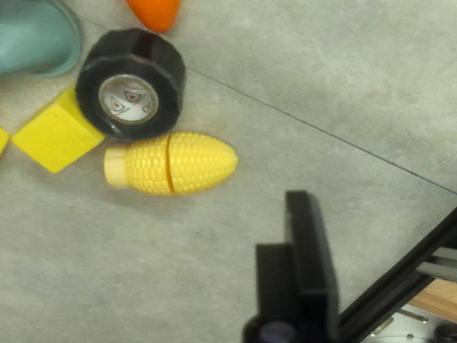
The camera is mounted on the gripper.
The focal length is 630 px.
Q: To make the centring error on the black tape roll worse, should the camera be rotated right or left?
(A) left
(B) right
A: (B)
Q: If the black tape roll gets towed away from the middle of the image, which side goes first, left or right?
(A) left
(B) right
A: (A)
